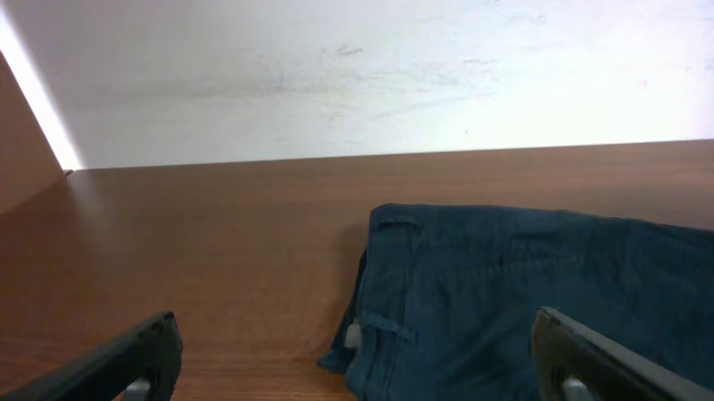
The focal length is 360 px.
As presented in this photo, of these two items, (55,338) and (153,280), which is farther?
(153,280)

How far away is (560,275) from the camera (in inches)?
13.58

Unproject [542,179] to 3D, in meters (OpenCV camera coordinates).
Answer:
(0.262, -0.031, 0.512)

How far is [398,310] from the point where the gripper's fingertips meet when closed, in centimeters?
23.0

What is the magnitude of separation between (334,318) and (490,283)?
150mm

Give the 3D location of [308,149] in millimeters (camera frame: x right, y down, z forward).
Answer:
(-87, -90, 629)

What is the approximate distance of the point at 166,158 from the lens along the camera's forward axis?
0.646 meters

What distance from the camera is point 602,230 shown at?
0.381m

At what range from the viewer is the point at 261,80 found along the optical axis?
57.4 centimetres

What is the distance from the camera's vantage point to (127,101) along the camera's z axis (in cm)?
60.0

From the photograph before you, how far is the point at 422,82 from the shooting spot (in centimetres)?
56.7

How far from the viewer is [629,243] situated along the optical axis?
0.367 meters

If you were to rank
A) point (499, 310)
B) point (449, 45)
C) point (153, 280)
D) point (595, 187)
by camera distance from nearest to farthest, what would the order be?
1. point (499, 310)
2. point (153, 280)
3. point (595, 187)
4. point (449, 45)

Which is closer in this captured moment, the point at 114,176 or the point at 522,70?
the point at 522,70

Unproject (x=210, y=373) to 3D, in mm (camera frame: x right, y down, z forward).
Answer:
(-115, 134, 280)

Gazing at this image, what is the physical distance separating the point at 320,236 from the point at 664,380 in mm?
382

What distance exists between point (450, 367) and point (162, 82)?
23.17 inches

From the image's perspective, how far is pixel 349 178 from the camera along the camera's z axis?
1.825 feet

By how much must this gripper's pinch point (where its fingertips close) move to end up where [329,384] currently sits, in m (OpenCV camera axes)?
(-0.020, 0.102, 0.171)

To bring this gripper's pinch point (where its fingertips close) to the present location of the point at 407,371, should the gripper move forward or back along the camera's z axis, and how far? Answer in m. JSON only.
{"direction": "forward", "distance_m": 0.173}

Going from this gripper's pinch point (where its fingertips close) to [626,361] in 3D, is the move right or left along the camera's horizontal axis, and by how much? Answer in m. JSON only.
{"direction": "right", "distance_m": 0.049}

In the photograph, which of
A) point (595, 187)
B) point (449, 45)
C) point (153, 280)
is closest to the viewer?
point (153, 280)

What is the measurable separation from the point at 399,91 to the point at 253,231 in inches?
12.35

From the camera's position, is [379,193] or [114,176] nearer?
[379,193]

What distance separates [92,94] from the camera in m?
0.595

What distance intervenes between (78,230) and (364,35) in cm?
48.1

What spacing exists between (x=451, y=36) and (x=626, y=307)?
16.33 inches
